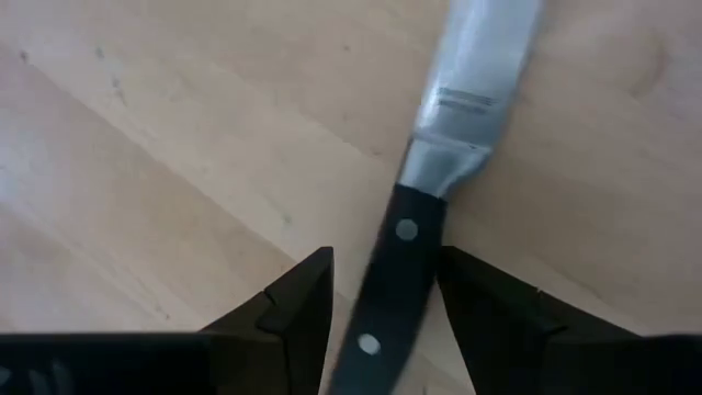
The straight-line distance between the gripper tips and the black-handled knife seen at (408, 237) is 2.0 cm.
